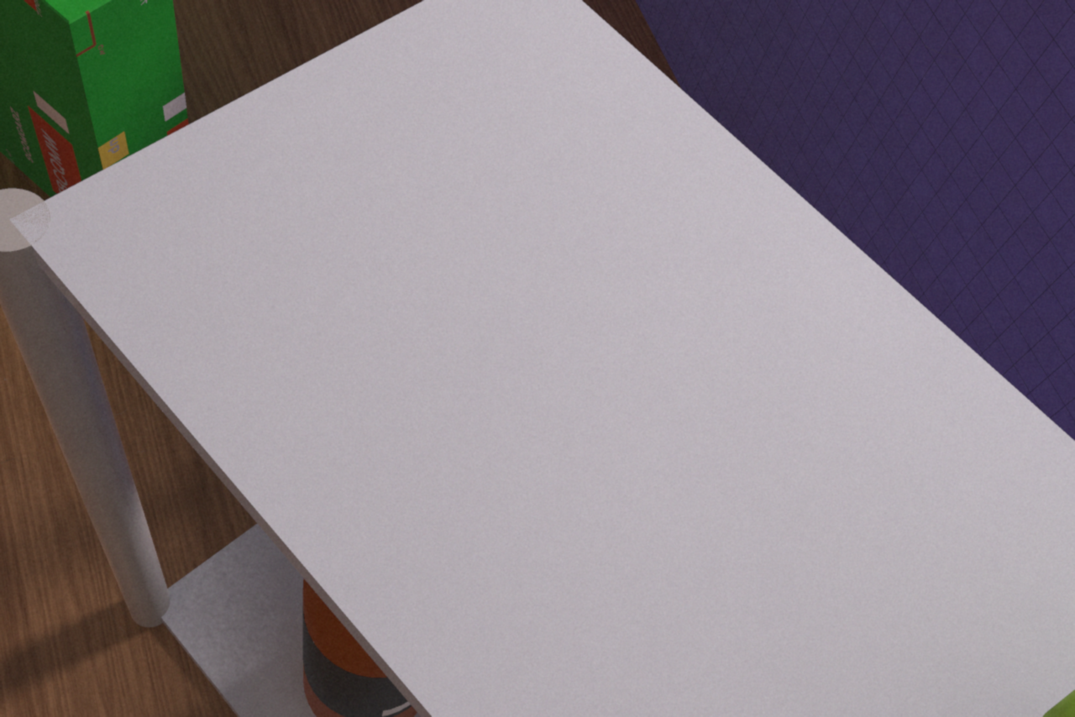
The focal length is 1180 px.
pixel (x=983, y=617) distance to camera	28.9 cm
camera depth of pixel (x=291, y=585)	58.0 cm
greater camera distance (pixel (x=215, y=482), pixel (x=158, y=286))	pixel (x=215, y=482)
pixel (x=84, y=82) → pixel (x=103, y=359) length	16.1 cm
